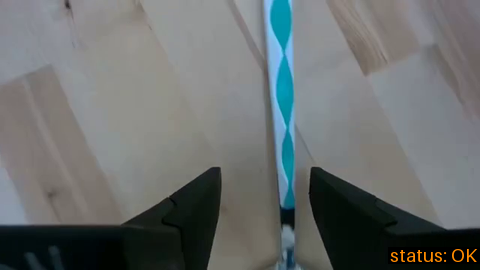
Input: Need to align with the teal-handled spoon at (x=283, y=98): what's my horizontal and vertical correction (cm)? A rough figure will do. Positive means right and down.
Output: (1, -3)
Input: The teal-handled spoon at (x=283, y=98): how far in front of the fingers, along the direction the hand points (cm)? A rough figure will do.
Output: 2
